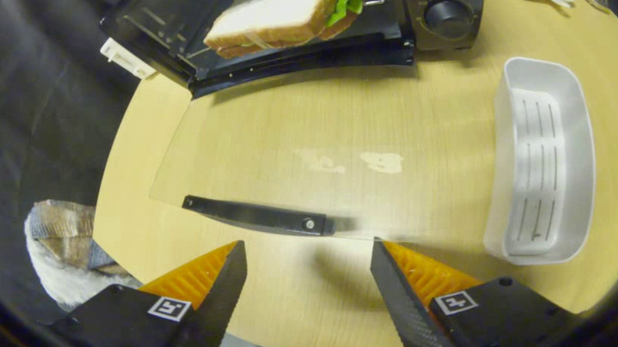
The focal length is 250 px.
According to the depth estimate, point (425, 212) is 7.1 inches from the camera.
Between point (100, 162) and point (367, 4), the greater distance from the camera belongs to point (100, 162).
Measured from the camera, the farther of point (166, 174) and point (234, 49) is point (166, 174).
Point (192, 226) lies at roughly 11.1 inches from the camera.
